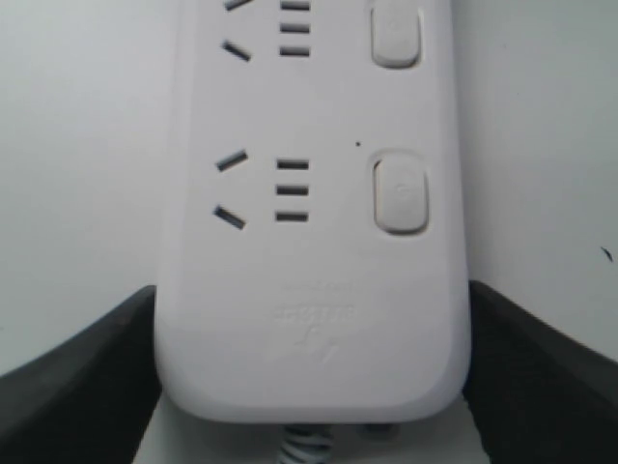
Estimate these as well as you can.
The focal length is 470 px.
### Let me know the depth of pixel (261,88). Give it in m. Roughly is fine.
~0.11 m

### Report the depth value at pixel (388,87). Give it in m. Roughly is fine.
~0.12 m

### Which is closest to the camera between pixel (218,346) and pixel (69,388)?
Pixel (69,388)

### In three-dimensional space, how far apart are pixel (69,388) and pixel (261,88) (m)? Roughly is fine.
~0.07 m

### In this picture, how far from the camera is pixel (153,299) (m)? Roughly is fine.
~0.11 m

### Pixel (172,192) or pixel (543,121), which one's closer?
Pixel (172,192)

